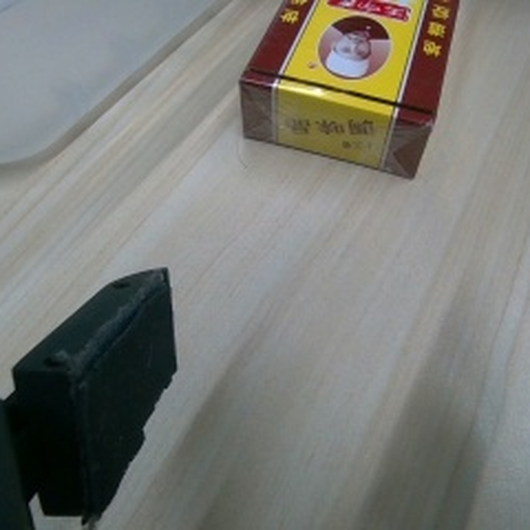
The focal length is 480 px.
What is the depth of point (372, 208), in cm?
15.0
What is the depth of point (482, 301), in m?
0.137
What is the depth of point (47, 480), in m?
0.064
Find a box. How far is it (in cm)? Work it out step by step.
Location: (341, 82)
Edge pixels: (257, 52), (439, 90)
Apparent size = √((439 − 257)² + (90 − 52)²) = 186 px
Physical size ≈ 5.6 cm
Depth = focal length × physical size / apparent size = 480 × 5.6 / 186 = 14.5 cm
